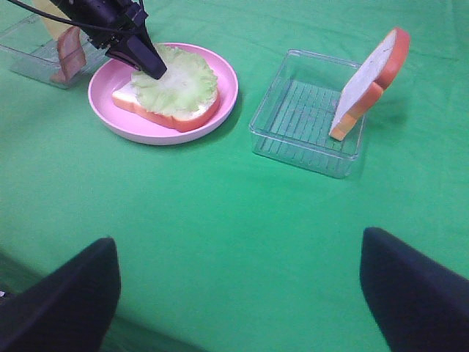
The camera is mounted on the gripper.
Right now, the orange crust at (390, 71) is 0.362 m from the gripper tips.
